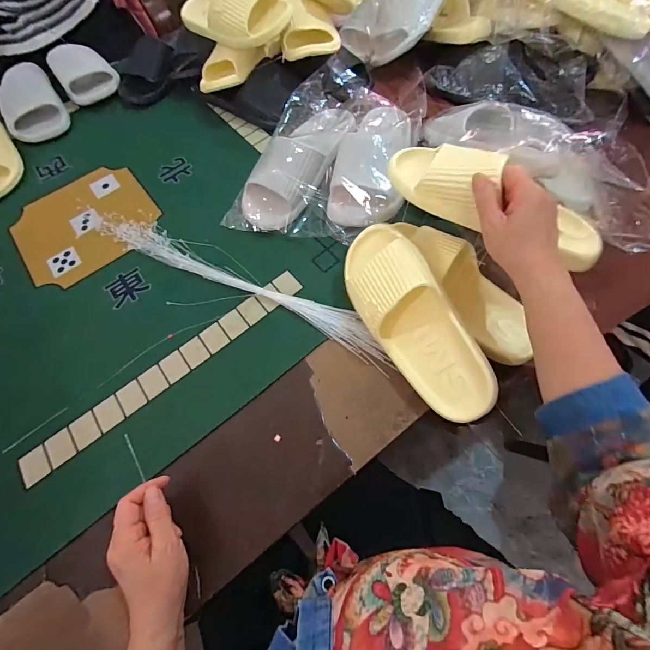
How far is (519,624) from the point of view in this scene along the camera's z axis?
0.633 ft

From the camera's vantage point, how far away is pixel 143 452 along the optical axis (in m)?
0.437

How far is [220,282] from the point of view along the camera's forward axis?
0.511 meters

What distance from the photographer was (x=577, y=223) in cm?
38.6

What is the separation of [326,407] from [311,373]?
46 mm

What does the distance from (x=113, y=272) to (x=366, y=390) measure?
0.431 m

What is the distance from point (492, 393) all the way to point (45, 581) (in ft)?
1.664

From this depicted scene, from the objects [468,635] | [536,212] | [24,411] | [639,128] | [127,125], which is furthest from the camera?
[127,125]

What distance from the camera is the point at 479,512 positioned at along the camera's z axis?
2.670 ft

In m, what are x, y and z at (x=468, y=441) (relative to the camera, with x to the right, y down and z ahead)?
(0.363, 0.289, 0.879)

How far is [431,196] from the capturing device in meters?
0.370

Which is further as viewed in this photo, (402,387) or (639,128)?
(639,128)

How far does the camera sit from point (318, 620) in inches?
9.28

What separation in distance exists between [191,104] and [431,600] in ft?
2.975

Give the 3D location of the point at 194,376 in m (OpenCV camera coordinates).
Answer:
(-0.168, 0.065, 0.464)

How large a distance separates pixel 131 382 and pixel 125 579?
0.719ft

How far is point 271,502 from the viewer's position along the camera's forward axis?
39.8cm

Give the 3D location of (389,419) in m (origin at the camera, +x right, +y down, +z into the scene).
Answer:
(0.077, 0.109, 0.412)

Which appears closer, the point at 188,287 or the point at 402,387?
the point at 402,387

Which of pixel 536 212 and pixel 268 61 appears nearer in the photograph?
pixel 536 212

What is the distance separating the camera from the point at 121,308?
0.517 metres

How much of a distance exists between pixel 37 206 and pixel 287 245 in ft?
1.596

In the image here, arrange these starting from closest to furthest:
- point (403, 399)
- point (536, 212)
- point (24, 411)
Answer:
point (536, 212) < point (403, 399) < point (24, 411)
